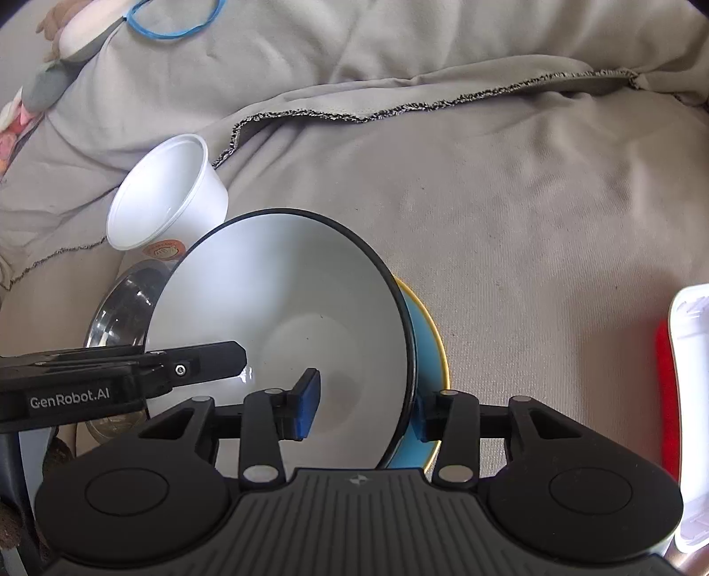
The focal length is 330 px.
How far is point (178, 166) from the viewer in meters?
0.307

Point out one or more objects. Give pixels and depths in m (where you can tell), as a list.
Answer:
- tilted blue bowl (430, 363)
- steel bowl (118, 310): 0.278 m
- white plastic tub (165, 195): 0.320 m
- rumpled grey blanket (509, 199): 0.238 m

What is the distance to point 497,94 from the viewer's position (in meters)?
0.285

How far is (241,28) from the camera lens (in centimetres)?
30.1

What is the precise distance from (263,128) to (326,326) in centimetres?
34.7

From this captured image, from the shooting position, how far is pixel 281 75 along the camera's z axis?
36.9 centimetres

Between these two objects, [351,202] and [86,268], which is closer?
[351,202]

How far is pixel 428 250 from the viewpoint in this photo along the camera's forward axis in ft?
0.793

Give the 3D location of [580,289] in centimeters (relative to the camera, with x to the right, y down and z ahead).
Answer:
(15.3, -0.8, 19.2)

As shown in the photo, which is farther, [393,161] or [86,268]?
[86,268]

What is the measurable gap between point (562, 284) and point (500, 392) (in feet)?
0.286

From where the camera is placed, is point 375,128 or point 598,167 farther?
point 375,128

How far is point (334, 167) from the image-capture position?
316 mm

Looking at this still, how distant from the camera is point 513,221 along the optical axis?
0.229 m

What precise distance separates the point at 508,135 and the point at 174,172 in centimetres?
35.3

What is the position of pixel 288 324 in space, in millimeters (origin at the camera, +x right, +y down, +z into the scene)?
(-38, 13, 175)

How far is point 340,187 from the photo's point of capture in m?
0.300

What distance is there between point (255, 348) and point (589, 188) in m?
0.281
